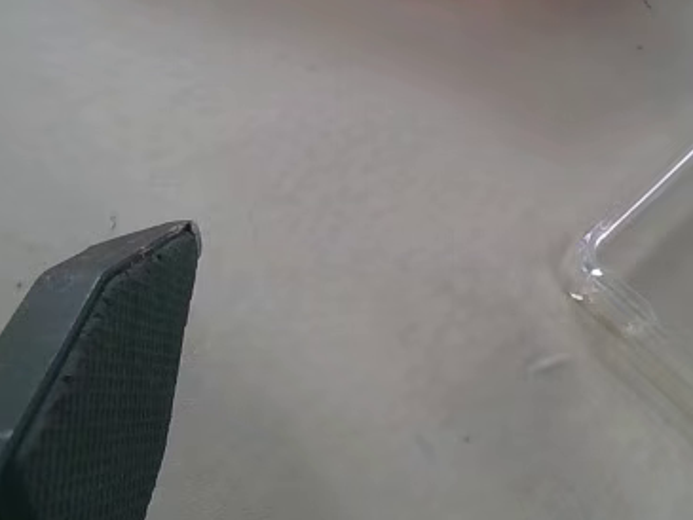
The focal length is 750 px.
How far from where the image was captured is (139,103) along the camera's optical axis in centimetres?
16.4

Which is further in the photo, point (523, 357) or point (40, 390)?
point (523, 357)

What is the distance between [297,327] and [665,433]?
70 millimetres

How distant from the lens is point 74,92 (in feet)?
0.535

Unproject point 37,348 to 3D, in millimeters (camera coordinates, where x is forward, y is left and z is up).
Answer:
(68, 27, -8)

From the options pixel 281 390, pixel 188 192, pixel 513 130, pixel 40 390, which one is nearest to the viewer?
pixel 40 390

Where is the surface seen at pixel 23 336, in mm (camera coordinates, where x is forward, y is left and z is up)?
(69, 29, -7)

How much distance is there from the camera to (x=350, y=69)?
0.181m

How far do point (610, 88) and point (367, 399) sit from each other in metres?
0.114

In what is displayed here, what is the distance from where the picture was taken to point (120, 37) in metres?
0.175

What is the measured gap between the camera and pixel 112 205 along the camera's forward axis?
0.148 metres

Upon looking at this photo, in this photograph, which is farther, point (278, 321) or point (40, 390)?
point (278, 321)

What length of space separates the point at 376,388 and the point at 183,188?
0.056 meters

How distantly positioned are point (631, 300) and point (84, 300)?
0.116m

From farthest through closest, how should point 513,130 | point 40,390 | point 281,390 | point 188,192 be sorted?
point 513,130, point 188,192, point 281,390, point 40,390

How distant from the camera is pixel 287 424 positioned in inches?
5.00

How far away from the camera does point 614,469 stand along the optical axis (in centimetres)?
13.1

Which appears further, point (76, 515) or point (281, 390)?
point (281, 390)

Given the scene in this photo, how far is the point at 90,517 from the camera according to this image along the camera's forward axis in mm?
70

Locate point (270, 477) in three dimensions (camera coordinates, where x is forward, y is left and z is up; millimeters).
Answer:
(121, 12, -34)

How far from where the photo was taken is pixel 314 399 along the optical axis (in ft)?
0.428

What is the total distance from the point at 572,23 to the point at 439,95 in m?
0.056

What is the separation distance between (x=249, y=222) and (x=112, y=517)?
0.083 meters
